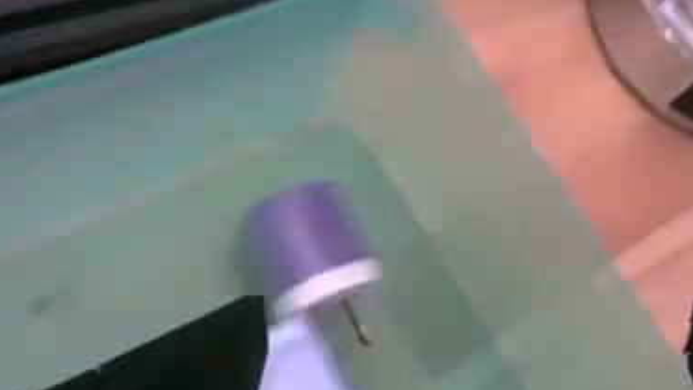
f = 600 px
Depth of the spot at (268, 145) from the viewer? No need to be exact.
22 centimeters
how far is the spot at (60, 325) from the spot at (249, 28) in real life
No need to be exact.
10 centimeters
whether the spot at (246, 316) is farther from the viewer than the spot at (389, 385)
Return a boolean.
false
